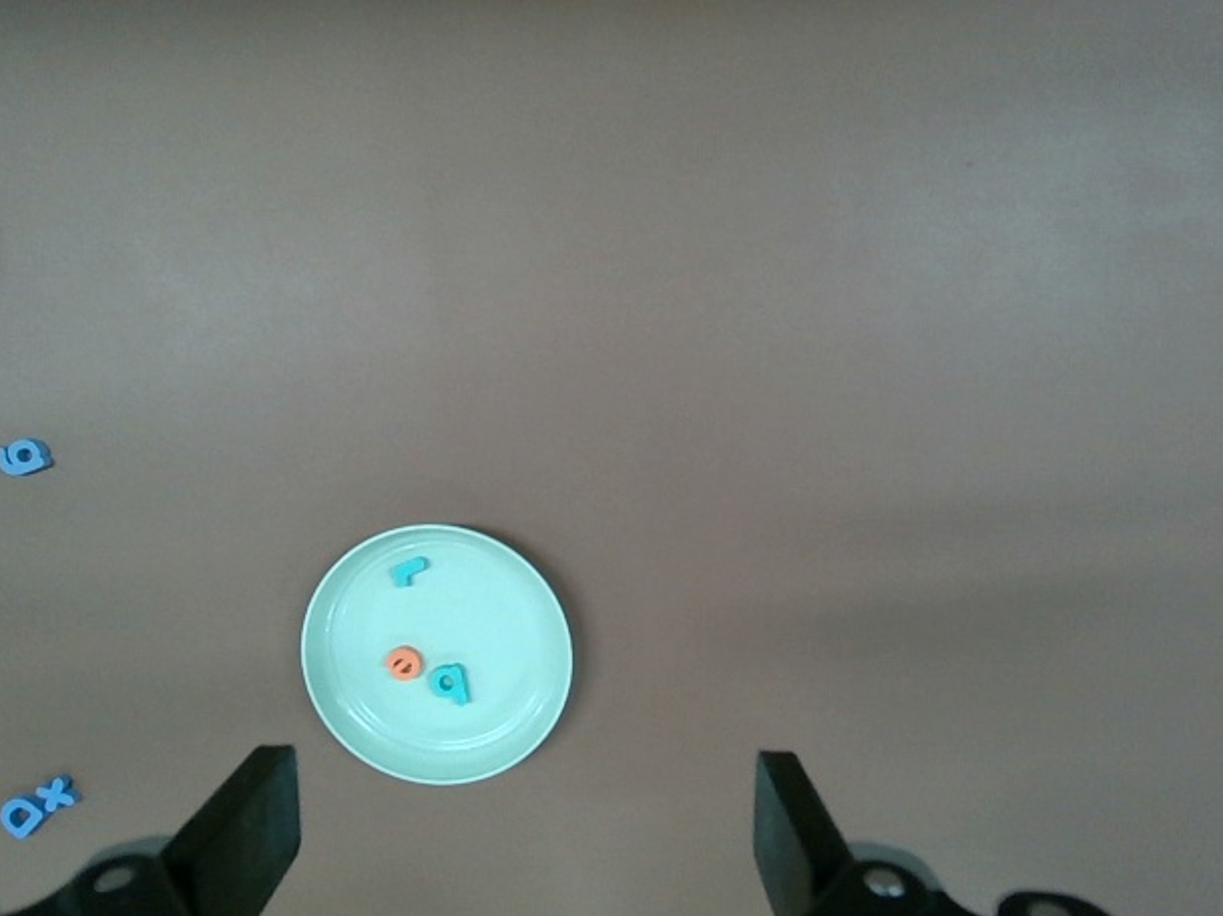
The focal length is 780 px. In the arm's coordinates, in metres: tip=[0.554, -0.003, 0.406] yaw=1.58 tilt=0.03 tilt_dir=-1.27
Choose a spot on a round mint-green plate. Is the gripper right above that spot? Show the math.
Round mint-green plate: pixel (480, 611)
Going straight down, the gripper lands at: (582, 496)
Offset right in the image ≈ -0.076 m
Offset up in the image ≈ -0.085 m
Image right, in the arm's axes = (cos(yaw), sin(yaw)) = (cos(1.58), sin(1.58)) = (-0.009, 1.000)
Image up, in the arm's axes = (-sin(yaw), cos(yaw)) = (-1.000, -0.009)
Move = offset right × image right + offset up × image up = -0.076 × (-0.009, 1.000) + (-0.085) × (-1.000, -0.009) = (0.086, -0.075) m
Goal = tip + move = (0.554, -0.003) + (0.086, -0.075) = (0.640, -0.078) m
Distance to move = √(0.086² + (-0.075)²) = 0.114 m
Lined up (within 0.02 m)? 0.114 ≥ 0.02, so no
